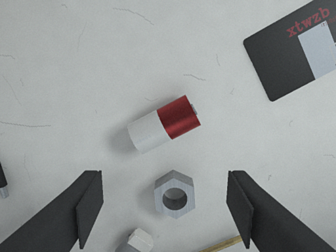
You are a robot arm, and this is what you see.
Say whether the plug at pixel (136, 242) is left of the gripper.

Yes.

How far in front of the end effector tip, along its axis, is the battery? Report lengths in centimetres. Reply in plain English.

5 centimeters from the fingertips.

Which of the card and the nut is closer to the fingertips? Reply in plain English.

closer: the nut

